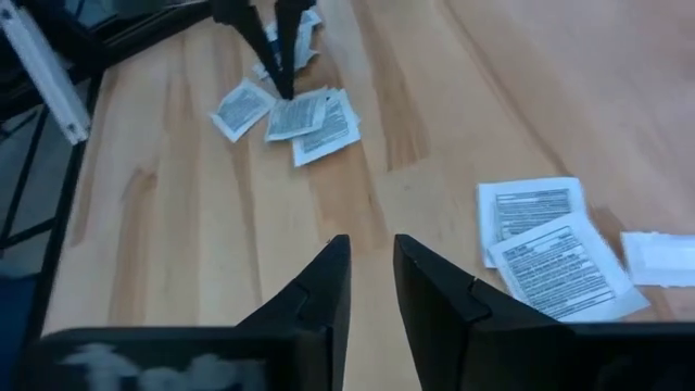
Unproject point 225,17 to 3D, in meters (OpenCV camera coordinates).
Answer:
(-0.083, -0.123, 0.244)

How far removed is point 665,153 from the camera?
0.582ft

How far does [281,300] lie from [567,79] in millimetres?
227

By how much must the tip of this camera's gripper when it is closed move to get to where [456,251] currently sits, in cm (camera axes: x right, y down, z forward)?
(5.0, 1.2, 8.1)

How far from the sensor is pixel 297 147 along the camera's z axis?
262 mm

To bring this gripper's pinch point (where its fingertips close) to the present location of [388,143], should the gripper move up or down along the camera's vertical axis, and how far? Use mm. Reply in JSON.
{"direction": "up", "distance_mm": 52}

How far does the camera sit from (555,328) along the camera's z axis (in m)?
0.043

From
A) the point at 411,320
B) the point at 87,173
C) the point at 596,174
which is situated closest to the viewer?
the point at 411,320

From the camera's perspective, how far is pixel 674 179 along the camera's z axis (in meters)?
0.171

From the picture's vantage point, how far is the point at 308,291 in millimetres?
70

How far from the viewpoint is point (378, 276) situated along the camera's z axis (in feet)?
0.653

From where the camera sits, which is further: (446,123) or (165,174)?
(165,174)

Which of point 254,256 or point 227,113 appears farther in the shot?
point 227,113

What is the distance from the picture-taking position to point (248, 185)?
263 millimetres

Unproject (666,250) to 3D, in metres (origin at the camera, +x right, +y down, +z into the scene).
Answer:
(0.146, 0.025, 0.159)

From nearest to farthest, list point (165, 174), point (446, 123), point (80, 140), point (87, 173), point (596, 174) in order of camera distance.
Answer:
point (596, 174) → point (446, 123) → point (165, 174) → point (87, 173) → point (80, 140)

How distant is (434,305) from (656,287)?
141mm

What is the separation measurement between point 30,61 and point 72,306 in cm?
25.8

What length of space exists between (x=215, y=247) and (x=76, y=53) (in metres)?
0.331

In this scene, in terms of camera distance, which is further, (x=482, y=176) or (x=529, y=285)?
(x=482, y=176)

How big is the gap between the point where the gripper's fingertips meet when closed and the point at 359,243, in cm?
10.3

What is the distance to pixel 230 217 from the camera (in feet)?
0.835

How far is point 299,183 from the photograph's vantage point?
0.814ft

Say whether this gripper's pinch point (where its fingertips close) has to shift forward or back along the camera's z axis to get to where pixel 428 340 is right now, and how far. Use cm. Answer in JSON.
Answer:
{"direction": "back", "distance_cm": 2.7}

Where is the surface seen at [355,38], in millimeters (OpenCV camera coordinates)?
(9, -131, 298)

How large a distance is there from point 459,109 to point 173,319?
23.3cm

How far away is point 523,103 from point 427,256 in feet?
0.558
